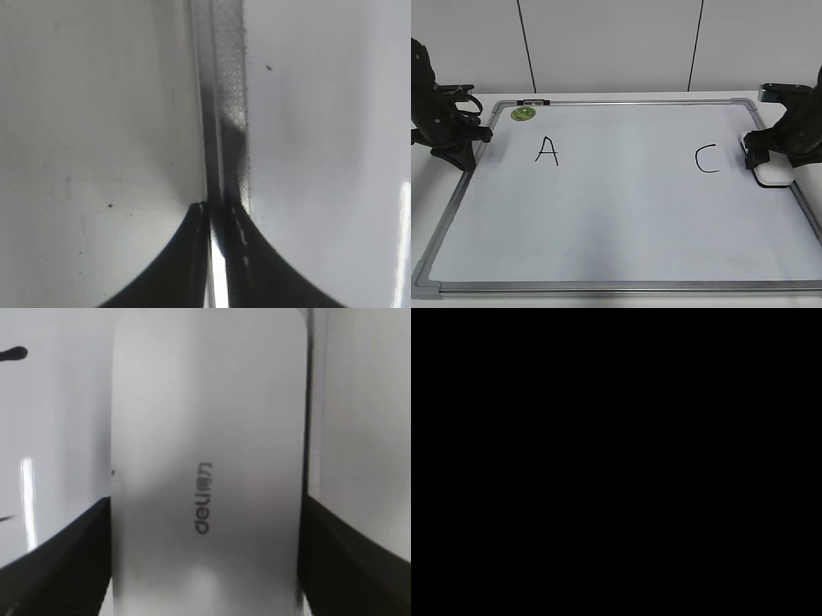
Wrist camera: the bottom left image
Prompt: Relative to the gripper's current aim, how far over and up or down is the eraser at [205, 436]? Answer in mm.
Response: 1 right, 37 up

